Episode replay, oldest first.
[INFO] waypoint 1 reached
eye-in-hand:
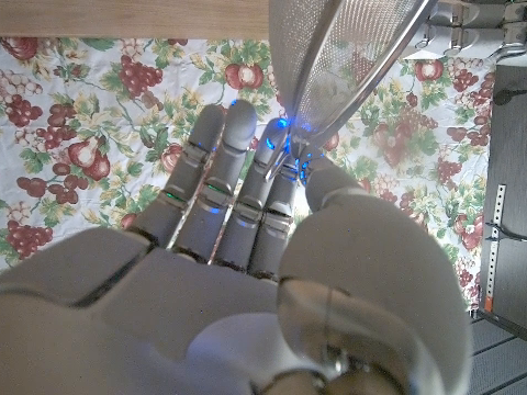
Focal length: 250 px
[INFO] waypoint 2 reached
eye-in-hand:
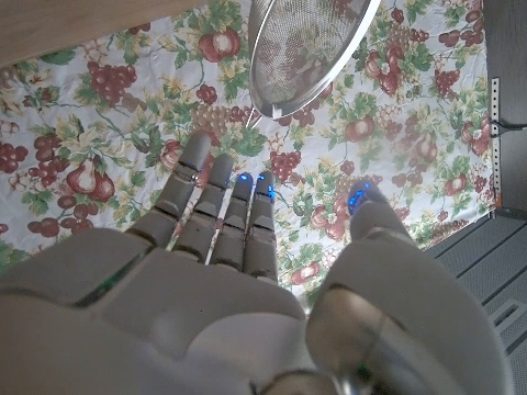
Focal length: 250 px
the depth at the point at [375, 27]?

Approx. 67.2 cm

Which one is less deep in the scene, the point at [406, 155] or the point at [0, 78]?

The point at [0, 78]

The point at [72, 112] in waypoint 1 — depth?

Approx. 52.9 cm

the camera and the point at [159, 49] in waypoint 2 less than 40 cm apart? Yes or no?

No

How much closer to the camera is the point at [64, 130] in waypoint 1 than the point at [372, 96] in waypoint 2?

16.4 cm

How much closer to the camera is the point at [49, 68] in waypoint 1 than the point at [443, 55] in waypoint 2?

24.3 cm

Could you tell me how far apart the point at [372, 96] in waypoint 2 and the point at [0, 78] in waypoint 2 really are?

Approx. 82.3 cm

